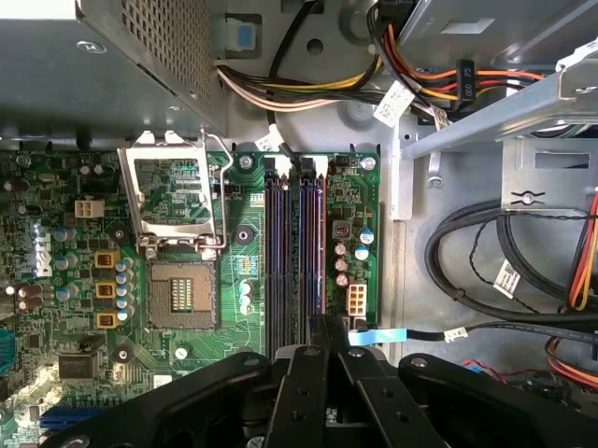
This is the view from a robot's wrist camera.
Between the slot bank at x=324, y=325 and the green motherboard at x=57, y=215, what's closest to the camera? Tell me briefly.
The slot bank, by the look of it.
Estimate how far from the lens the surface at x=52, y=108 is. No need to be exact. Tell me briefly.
Estimated at 15 centimeters.
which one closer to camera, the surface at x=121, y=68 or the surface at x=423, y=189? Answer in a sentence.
The surface at x=121, y=68 is closer.
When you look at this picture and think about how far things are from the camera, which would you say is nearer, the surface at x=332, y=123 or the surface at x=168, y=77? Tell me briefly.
The surface at x=168, y=77, by the look of it.
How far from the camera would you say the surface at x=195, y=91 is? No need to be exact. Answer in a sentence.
That's 16 centimeters.
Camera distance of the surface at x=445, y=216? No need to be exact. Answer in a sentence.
It's 24 centimeters away.
